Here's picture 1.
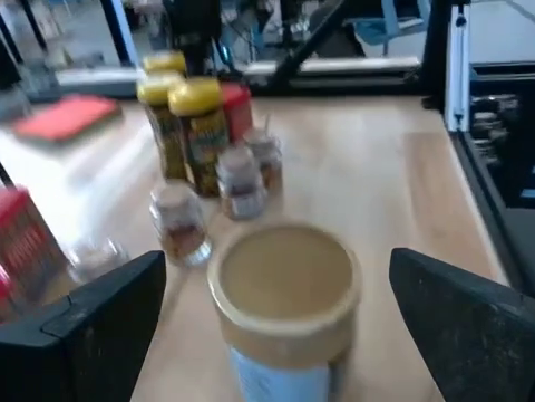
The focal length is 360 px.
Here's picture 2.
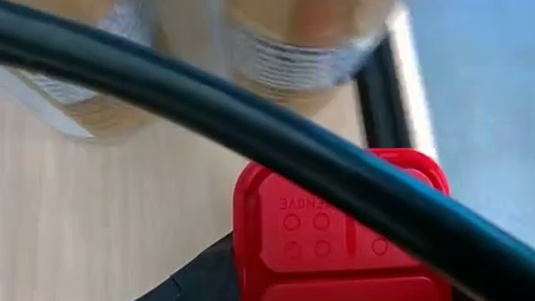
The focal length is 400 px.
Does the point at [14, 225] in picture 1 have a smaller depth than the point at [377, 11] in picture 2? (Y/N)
N
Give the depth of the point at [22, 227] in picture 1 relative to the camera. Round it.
26 cm
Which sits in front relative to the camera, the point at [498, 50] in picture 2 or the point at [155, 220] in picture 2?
the point at [155, 220] in picture 2
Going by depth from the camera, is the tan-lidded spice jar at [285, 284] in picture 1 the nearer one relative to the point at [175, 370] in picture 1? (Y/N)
Y
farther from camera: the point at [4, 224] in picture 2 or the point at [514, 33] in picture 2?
the point at [514, 33] in picture 2
